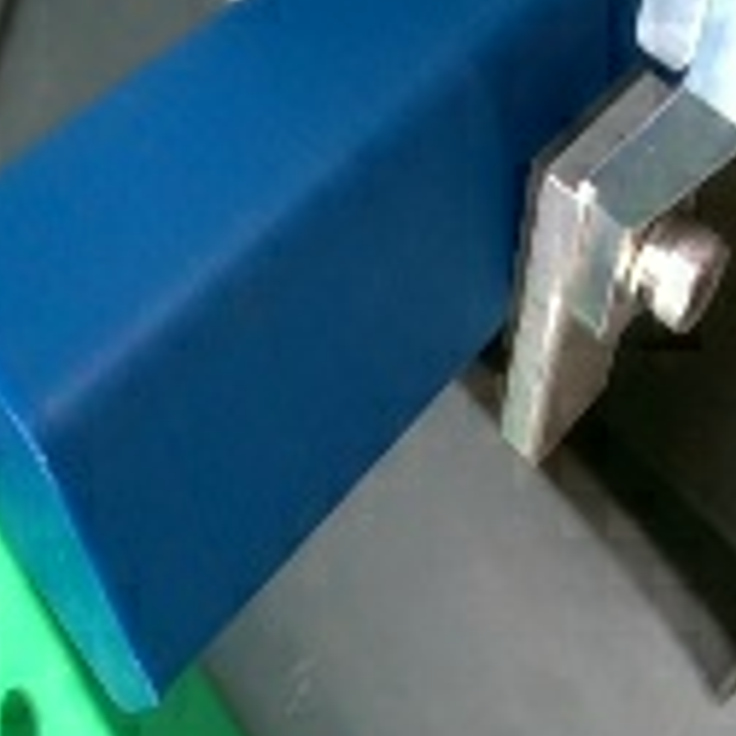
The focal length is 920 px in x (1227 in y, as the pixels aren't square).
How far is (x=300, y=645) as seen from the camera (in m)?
0.283

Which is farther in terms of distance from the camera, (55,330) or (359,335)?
(359,335)

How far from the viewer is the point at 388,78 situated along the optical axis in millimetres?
116

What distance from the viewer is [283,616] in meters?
0.287

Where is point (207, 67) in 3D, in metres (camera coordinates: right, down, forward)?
(-0.021, -0.029, 0.119)

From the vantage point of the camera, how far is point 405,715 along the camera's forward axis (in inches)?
10.27

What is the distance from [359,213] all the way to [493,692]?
6.42 inches

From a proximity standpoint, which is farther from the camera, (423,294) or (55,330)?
(423,294)

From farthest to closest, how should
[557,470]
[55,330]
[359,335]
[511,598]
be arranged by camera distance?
[511,598] > [557,470] > [359,335] > [55,330]

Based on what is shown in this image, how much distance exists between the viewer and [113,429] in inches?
3.68

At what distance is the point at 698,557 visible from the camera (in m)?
0.177

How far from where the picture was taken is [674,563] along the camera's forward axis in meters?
0.165

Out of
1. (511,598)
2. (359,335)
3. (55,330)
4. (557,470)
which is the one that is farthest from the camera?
(511,598)

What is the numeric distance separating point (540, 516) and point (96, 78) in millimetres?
212

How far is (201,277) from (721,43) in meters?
0.062

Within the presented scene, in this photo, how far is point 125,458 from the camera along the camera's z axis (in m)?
0.096

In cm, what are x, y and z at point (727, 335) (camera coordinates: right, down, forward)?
(8.4, -0.5, 21.4)

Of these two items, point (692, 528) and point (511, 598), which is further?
point (511, 598)

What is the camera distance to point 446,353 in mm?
132

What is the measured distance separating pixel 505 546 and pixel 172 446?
0.532 ft

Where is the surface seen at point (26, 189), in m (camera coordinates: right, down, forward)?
(-0.040, -0.016, 0.108)

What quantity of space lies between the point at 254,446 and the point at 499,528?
15.2cm

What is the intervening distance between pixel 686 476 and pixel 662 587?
2.33 inches
